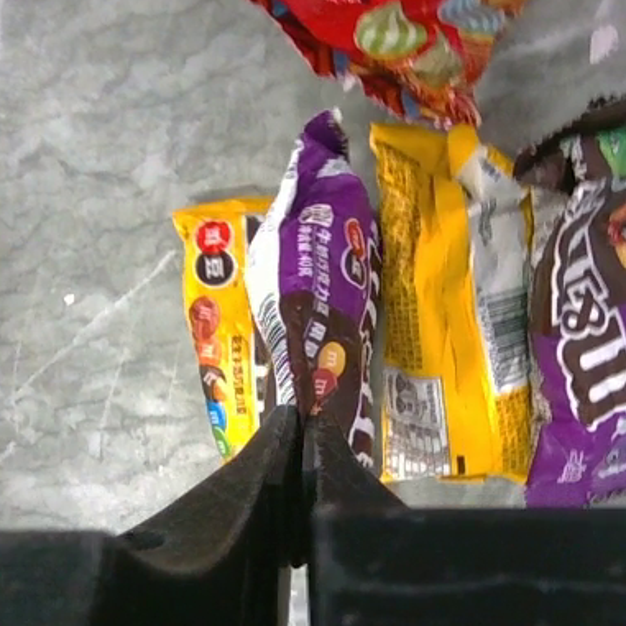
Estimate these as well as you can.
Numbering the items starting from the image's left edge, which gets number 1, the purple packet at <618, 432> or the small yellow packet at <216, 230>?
the small yellow packet
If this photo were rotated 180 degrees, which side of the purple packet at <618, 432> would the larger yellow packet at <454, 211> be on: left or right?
right
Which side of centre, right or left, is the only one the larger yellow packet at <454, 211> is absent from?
left
